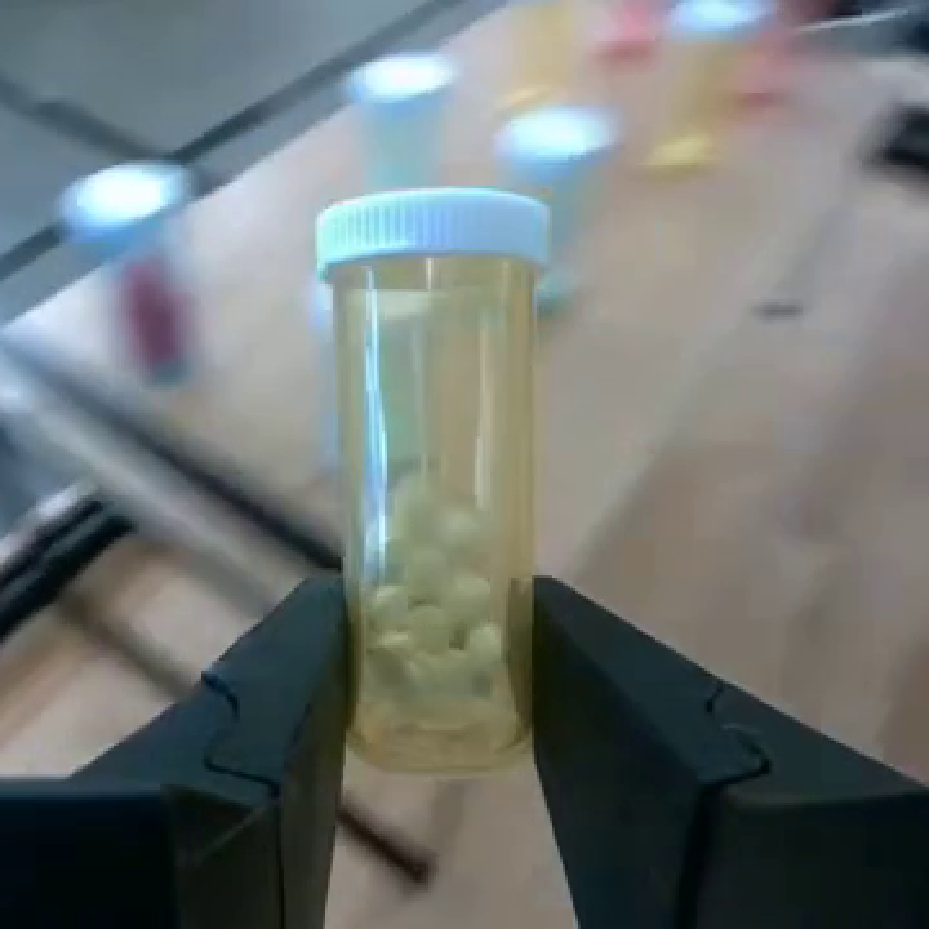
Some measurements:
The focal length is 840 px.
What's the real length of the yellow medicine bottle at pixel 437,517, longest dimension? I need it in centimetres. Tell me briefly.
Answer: I make the yellow medicine bottle at pixel 437,517 about 6.5 cm.
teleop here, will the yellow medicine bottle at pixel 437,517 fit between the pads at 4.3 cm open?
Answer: Yes
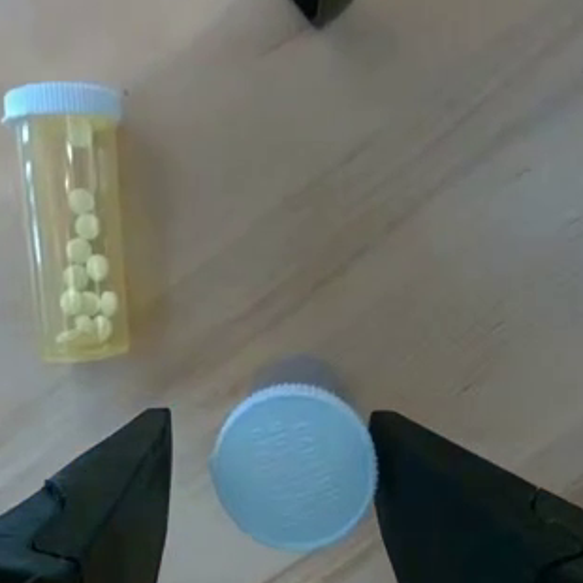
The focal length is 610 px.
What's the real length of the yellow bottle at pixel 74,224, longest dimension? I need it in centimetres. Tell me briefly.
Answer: I make the yellow bottle at pixel 74,224 about 6.8 cm.
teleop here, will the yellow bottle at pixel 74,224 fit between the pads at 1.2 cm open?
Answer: No
